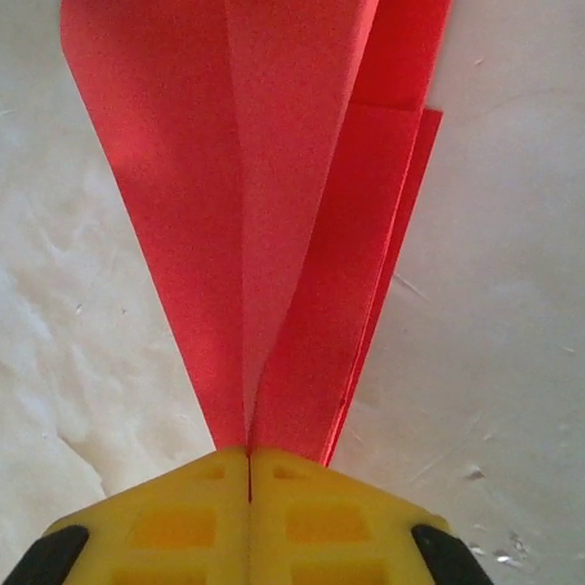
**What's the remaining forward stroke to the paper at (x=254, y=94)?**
40 mm

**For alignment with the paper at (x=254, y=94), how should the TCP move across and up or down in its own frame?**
right by 1 mm, up by 62 mm

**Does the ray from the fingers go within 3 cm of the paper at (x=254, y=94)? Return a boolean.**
false

